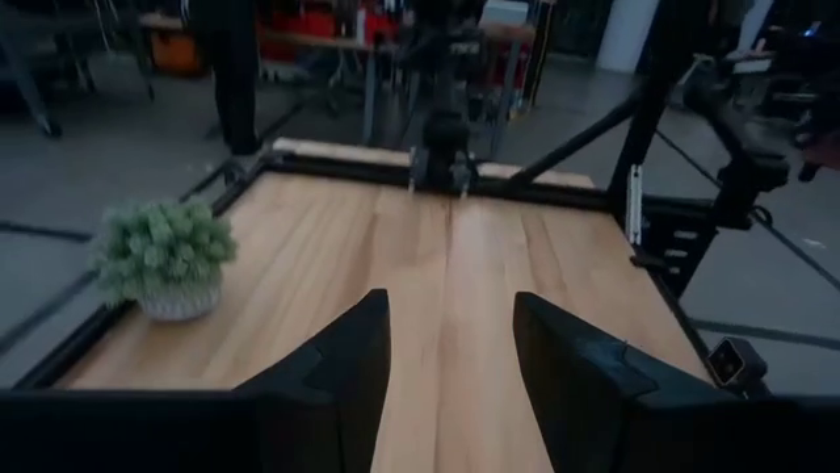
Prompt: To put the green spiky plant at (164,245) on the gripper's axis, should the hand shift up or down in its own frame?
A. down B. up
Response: A

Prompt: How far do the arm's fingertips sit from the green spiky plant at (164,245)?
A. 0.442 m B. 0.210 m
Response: A

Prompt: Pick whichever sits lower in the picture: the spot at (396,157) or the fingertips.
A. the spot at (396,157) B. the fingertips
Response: B

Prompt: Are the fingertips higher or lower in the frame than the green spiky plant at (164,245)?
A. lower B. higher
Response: A

